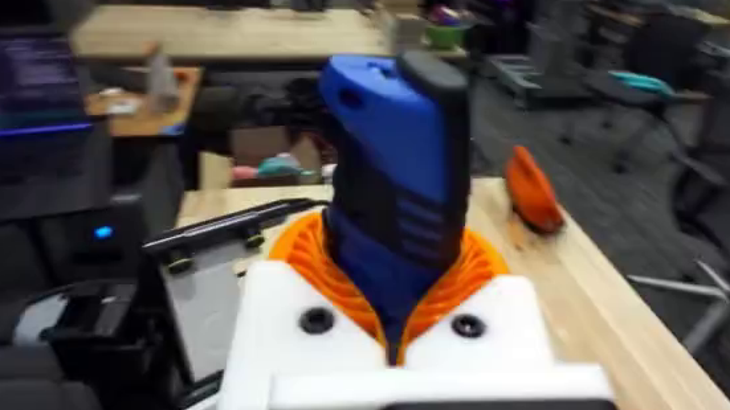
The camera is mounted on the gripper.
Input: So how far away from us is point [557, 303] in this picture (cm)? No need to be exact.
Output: 77 cm
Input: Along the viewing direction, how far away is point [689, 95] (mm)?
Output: 3534 mm
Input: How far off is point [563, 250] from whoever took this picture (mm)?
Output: 891 mm
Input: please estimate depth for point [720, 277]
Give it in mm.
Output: 1941 mm
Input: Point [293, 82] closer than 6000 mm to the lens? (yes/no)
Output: Yes
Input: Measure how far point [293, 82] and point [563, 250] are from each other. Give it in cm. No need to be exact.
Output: 232 cm
